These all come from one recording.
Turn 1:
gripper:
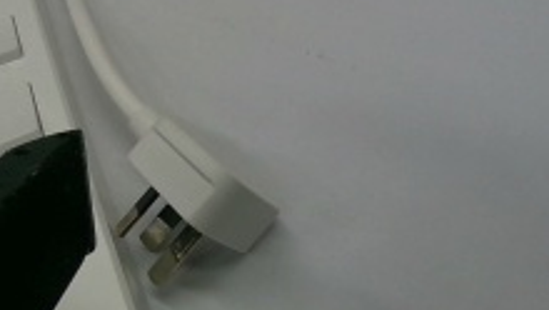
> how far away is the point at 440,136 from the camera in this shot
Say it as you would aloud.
One hundred seventy-nine millimetres.
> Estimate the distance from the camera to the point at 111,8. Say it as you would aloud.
Two hundred forty-three millimetres.
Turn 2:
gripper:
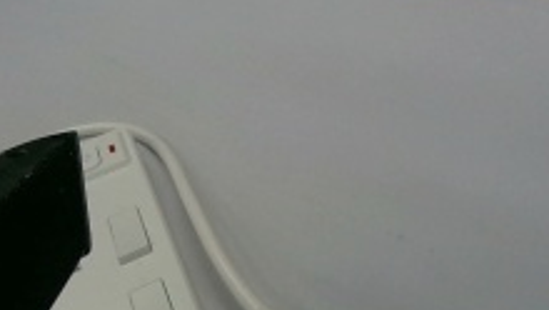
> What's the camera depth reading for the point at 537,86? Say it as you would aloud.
Three hundred two millimetres.
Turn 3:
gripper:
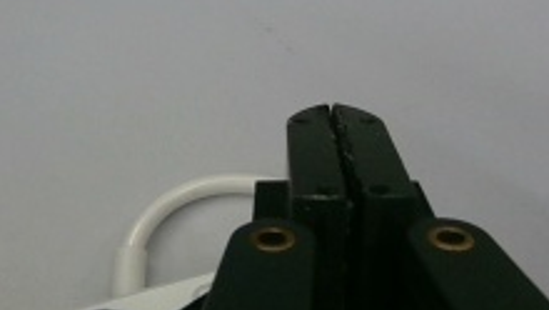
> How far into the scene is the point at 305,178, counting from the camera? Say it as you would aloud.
Eighty-three millimetres.
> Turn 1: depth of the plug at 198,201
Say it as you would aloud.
One hundred thirty-eight millimetres.
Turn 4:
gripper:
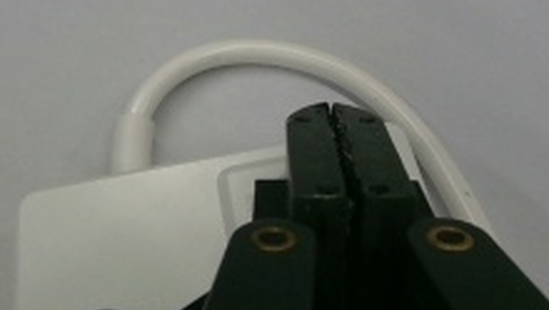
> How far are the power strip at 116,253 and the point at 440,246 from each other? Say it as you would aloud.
Sixty-six millimetres.
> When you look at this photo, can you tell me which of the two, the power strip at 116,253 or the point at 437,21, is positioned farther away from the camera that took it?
The point at 437,21.
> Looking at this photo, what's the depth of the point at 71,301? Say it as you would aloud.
One hundred six millimetres.
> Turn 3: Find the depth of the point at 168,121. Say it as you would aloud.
Two hundred sixteen millimetres.
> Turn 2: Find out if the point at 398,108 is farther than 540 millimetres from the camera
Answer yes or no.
No.
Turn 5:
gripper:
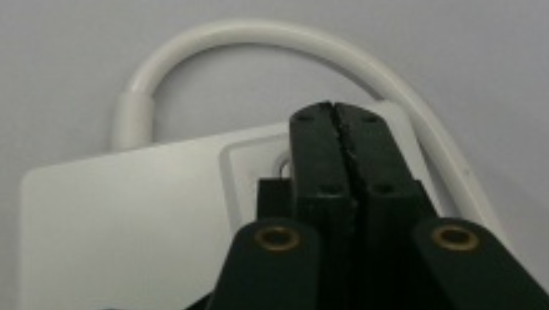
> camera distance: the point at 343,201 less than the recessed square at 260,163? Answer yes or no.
Yes.
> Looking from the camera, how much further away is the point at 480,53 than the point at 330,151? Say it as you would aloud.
Sixty-five millimetres.
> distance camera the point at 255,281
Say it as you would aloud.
Sixty-five millimetres.
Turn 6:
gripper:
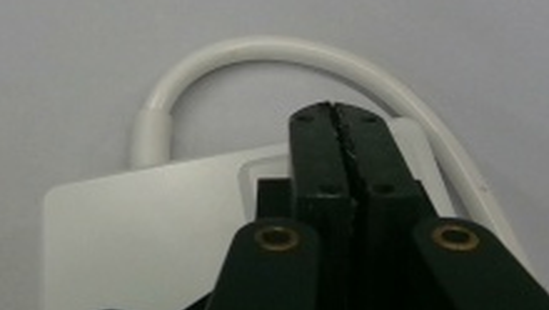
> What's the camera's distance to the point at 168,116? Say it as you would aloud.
One hundred forty-three millimetres.
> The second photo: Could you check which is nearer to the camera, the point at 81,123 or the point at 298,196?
The point at 298,196.
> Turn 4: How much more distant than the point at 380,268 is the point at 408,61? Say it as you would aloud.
Seventy-seven millimetres.
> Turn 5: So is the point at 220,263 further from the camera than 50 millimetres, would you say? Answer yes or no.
Yes.
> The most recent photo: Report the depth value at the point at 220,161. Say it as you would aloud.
One hundred seventeen millimetres.
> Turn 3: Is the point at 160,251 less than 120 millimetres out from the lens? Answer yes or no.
No.
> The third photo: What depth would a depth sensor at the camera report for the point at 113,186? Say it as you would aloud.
Two hundred one millimetres.
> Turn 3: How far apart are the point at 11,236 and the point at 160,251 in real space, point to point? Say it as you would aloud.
Fifty-five millimetres.
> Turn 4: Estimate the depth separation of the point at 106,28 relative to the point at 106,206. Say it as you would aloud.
Forty-eight millimetres.
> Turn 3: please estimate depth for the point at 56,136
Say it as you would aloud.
Two hundred sixteen millimetres.
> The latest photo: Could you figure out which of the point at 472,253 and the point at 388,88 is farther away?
The point at 388,88.
